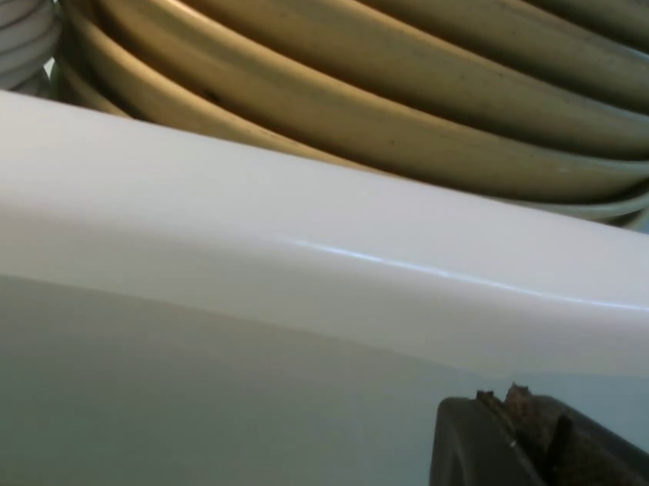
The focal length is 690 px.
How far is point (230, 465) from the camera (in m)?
0.173
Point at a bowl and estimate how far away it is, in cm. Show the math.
Location: (458, 86)
Edge pixels: (420, 109), (442, 40)
Size in pixels = sqrt((442 - 420)**2 + (109 - 40)**2) = 72 px
Physical size ~ 1.7 cm
Depth = focal length * physical size / size in pixels = 690 * 1.7 / 72 = 16.3 cm
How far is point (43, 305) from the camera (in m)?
0.127
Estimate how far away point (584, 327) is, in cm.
13.5
